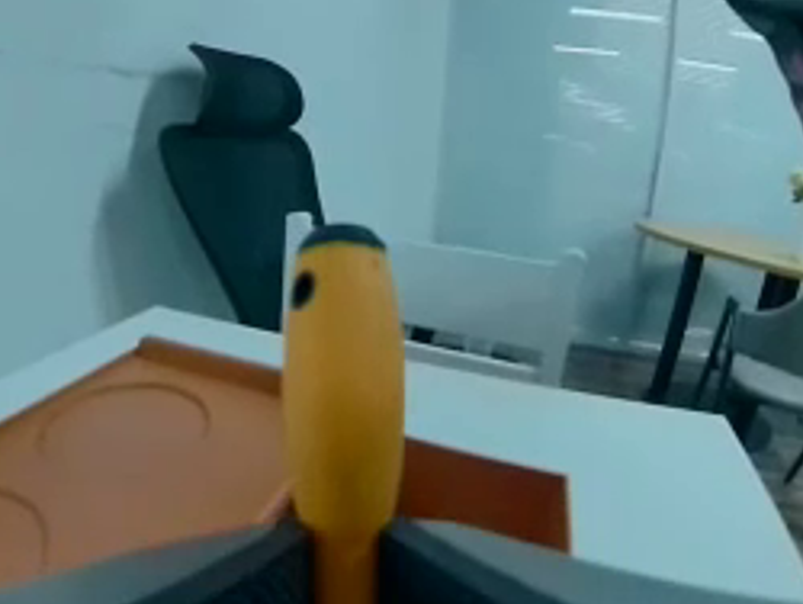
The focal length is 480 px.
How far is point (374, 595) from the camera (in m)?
0.098
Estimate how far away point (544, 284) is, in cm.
51.0
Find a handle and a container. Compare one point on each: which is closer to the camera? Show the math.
Handle: pixel (345, 380), depth: about 10.3 cm
Container: pixel (17, 509), depth: about 15.5 cm
Comparison: 10.3 < 15.5
Answer: handle
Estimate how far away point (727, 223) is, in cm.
201.4
